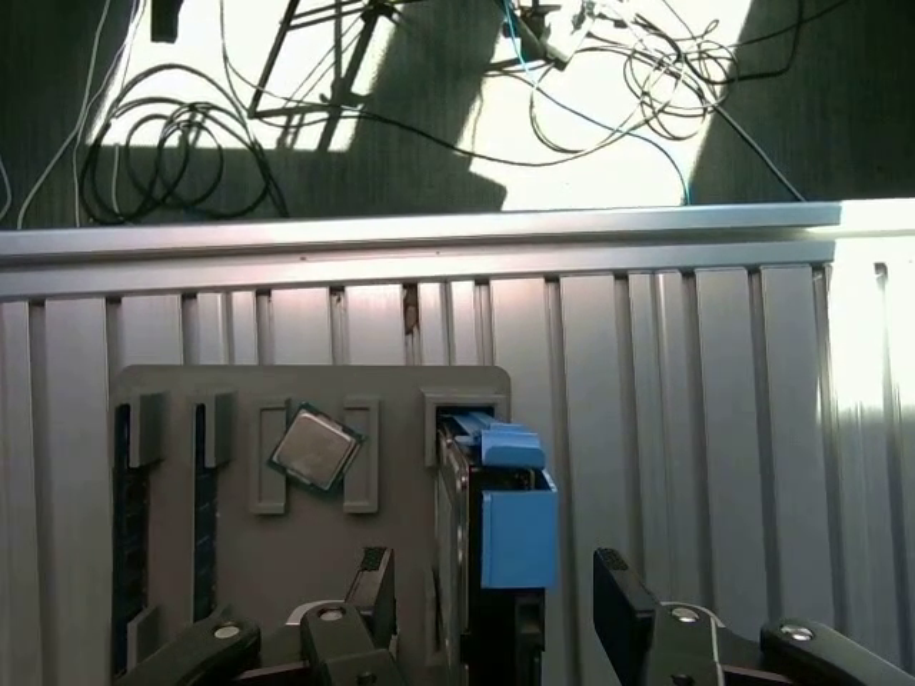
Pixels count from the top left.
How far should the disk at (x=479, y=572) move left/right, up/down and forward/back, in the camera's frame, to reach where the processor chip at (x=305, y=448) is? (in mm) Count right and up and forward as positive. (-84, +12, +132)
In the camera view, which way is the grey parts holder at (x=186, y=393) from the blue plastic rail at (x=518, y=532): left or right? left
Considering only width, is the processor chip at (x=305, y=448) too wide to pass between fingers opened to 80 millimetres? No.
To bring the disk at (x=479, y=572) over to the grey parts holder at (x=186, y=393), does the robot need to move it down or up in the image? up
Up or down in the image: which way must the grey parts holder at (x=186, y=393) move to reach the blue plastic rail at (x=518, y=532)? down
